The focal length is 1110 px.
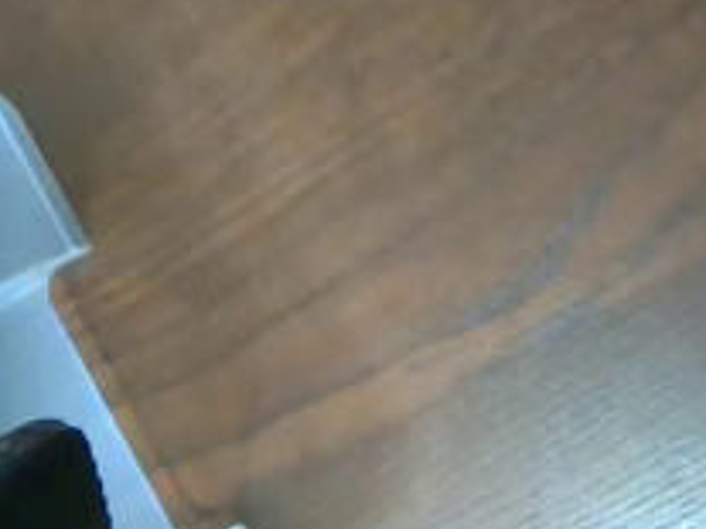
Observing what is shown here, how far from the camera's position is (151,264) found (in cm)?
38.7

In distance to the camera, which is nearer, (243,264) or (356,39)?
(356,39)

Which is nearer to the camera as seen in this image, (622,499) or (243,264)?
(622,499)

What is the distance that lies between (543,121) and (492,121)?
0.016 meters

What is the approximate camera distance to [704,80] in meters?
0.309

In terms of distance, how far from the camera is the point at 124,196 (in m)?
0.386

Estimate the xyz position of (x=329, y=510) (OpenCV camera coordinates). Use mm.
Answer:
(-5, 78, 380)

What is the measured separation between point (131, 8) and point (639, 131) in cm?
16.8

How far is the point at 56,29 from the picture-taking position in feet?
1.258

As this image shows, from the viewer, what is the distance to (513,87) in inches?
13.02

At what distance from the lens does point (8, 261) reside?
0.400 m

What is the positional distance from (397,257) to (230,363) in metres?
0.068

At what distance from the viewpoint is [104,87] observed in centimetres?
38.1

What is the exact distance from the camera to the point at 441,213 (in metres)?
0.347

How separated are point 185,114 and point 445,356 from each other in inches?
4.46

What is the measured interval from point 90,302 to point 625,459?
0.183 m

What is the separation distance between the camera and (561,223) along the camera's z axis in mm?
333

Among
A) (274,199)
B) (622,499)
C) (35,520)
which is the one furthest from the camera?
(274,199)

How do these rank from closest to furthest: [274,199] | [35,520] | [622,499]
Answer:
[35,520]
[622,499]
[274,199]

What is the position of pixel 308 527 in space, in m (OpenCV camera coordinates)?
(-0.012, 0.084, 0.383)

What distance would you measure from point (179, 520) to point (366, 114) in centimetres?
15.1

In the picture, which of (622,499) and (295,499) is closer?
(622,499)

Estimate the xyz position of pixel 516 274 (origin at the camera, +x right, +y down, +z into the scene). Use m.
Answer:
(0.050, 0.003, 0.341)
